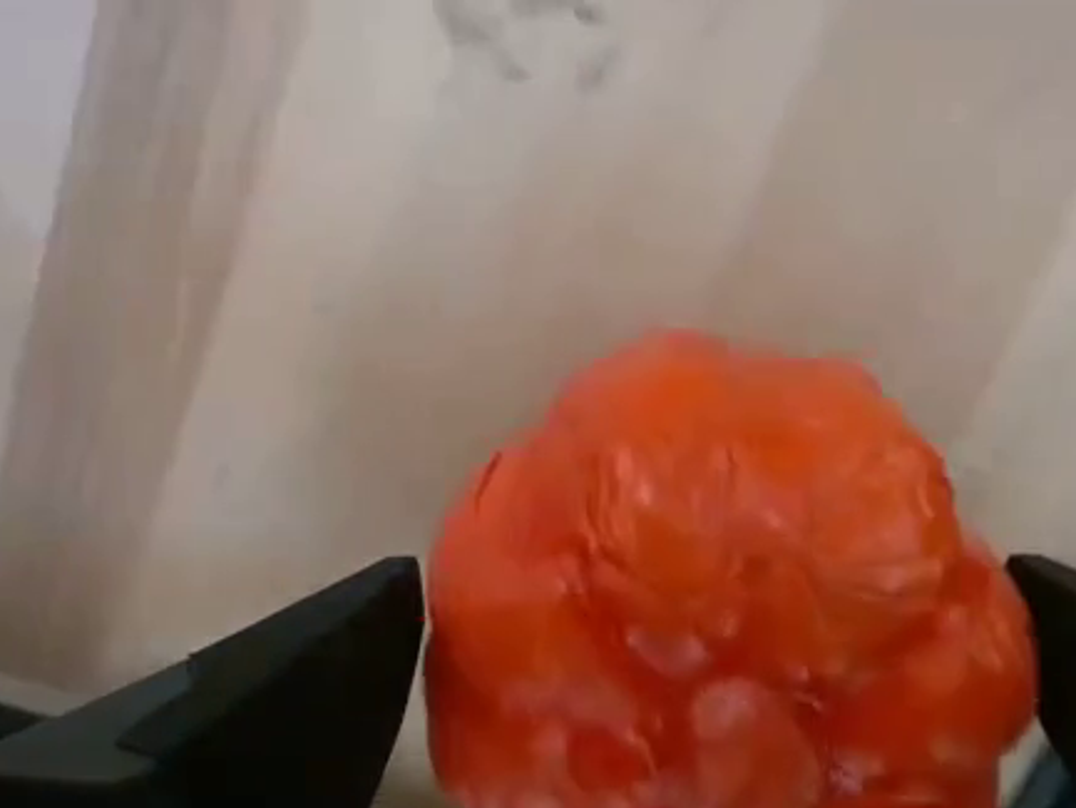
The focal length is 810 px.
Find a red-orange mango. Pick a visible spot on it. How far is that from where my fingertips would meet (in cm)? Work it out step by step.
Where the fingertips would meet: at (705, 595), depth: about 11.0 cm
Red-orange mango: at (724, 610), depth: about 8.5 cm
Forward = object depth - fingertip depth = 8.5 - 11.0 = -2.5 cm
Right of the fingertips: about 0.0 cm
Down from the fingertips: about -0.3 cm
Distance = sqrt(forward^2 + right^2 + down^2) = sqrt((-2.5)^2 + 0.0^2 + (-0.3)^2) = 2.5 cm
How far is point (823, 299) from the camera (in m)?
0.129
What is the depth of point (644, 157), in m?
0.120
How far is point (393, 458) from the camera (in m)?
0.129
